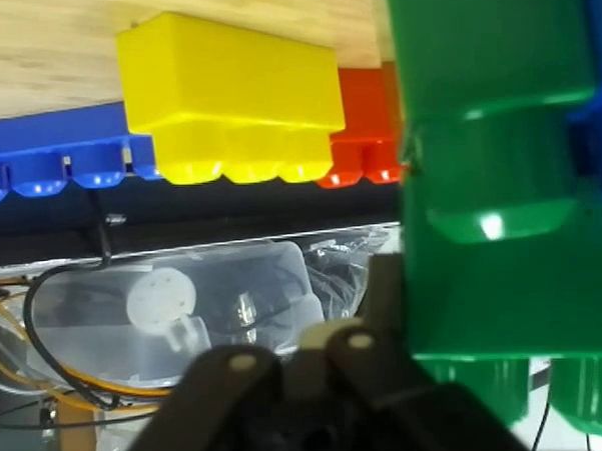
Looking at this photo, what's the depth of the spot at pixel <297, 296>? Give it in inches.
37.6
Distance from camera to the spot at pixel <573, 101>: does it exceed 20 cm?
No.
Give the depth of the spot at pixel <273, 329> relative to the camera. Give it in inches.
35.9
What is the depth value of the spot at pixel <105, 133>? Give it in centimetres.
39.8
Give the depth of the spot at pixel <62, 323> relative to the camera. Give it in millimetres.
926
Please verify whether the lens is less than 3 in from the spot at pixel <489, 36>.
No.
